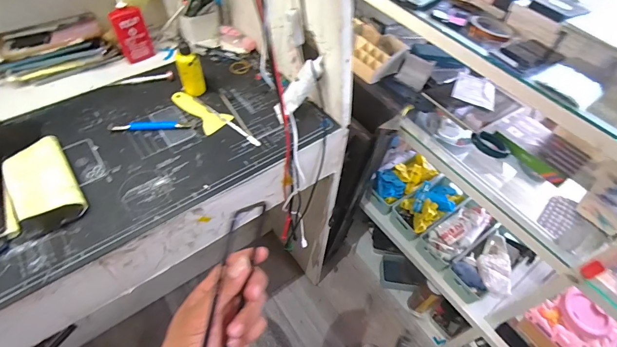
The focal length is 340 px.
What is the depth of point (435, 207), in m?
0.980
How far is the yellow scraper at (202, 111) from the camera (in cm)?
60.1
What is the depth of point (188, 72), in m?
0.581
